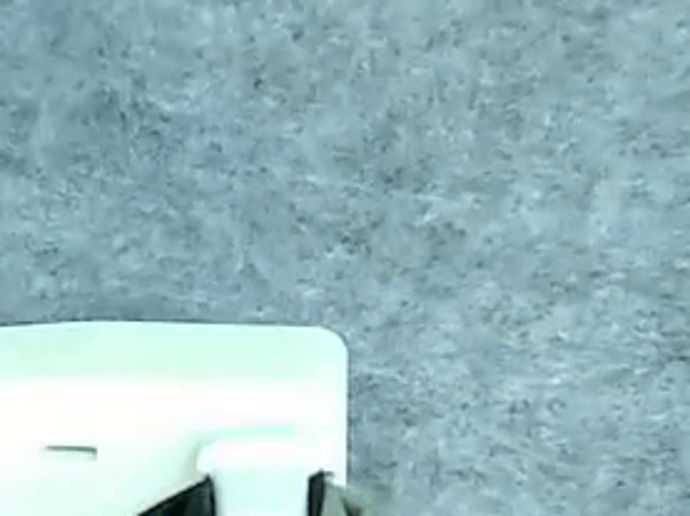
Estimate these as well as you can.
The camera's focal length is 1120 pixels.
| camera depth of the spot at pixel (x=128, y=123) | 15 cm |
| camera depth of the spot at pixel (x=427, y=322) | 16 cm |
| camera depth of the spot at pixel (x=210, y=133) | 15 cm |
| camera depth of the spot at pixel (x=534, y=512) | 18 cm |
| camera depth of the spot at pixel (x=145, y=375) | 14 cm |
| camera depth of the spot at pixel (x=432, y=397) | 17 cm |
